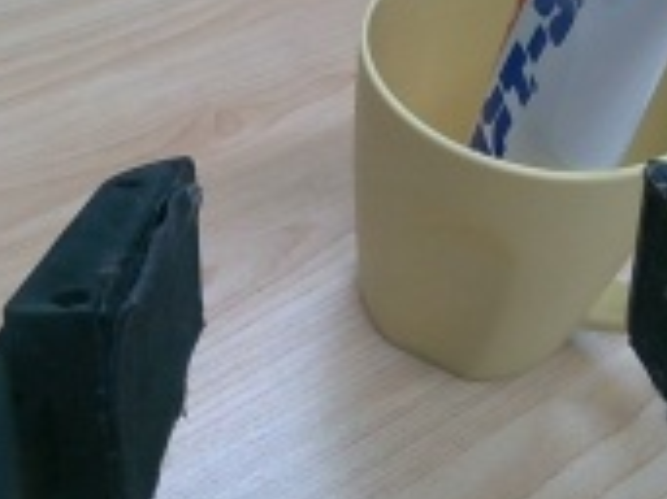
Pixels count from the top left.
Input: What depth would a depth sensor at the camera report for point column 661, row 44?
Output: 145 millimeters
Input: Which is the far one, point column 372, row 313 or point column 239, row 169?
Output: Point column 239, row 169
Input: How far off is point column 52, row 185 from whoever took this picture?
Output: 297 millimeters
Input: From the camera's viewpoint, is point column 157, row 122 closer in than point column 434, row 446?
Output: No
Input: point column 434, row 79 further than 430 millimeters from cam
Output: No
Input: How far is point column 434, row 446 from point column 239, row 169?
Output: 121 millimeters
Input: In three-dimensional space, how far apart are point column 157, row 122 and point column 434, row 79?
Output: 119 millimeters
